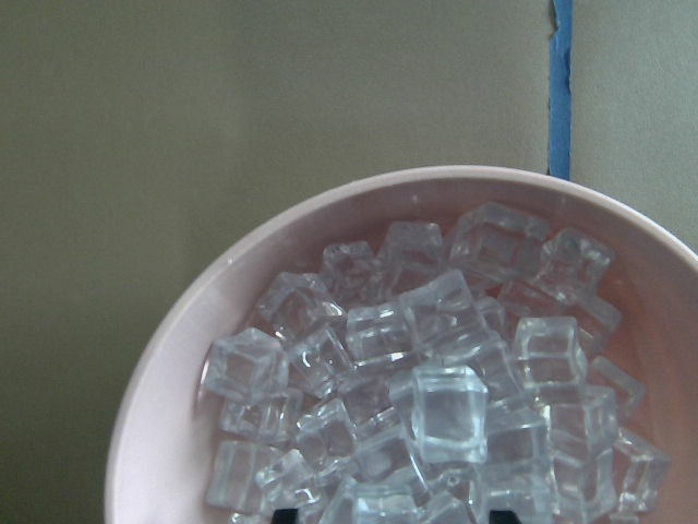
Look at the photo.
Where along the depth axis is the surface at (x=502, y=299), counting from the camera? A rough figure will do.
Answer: It's about 18 centimetres away.
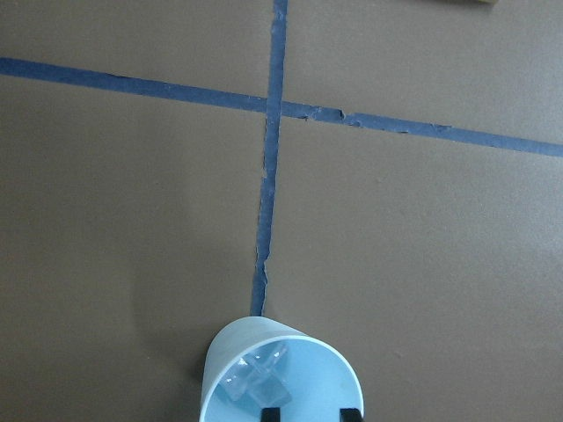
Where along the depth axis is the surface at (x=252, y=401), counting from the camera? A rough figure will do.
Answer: It's about 25 centimetres away.
